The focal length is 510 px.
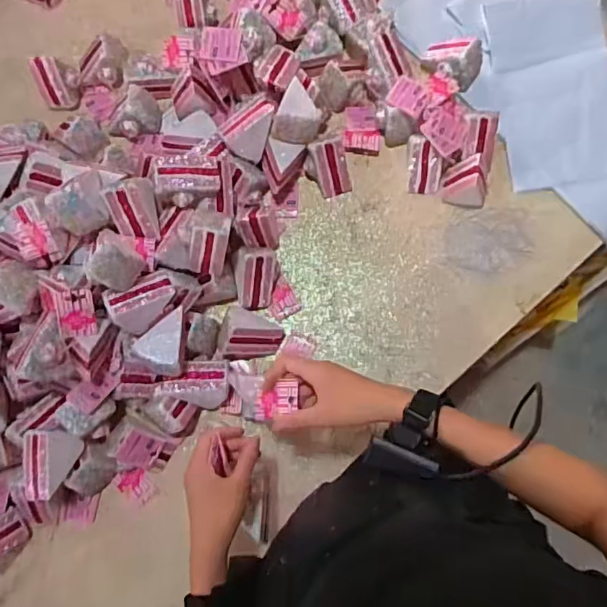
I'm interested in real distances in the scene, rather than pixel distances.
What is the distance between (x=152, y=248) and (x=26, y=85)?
42.9 cm

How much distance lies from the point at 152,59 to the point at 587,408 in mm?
1363

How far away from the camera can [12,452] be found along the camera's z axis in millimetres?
731

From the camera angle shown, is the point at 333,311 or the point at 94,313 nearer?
the point at 94,313

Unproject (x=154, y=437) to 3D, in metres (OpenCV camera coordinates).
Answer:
(-0.210, 0.189, 0.725)

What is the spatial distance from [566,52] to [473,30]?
0.15 meters

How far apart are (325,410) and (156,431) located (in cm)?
32.3

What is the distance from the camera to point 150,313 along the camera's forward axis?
0.68 metres

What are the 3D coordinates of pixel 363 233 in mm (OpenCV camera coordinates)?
(94, -109, 799)

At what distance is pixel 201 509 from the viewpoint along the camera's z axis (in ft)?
1.68

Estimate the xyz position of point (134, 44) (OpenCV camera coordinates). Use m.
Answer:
(-0.288, -0.442, 0.874)

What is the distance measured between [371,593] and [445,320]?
0.45 m

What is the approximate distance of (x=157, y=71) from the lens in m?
0.80

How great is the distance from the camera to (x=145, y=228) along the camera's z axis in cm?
67.7

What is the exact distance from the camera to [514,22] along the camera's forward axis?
0.82 meters

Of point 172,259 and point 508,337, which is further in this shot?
point 508,337

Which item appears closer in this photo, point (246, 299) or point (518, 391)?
point (246, 299)

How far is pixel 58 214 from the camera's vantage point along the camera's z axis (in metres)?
0.63

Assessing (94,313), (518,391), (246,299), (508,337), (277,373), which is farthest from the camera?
(518,391)

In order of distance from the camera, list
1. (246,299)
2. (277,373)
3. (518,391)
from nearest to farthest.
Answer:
(277,373) < (246,299) < (518,391)

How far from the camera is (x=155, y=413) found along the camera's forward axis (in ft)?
2.28

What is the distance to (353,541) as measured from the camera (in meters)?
0.46

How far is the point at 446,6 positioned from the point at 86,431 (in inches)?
33.91
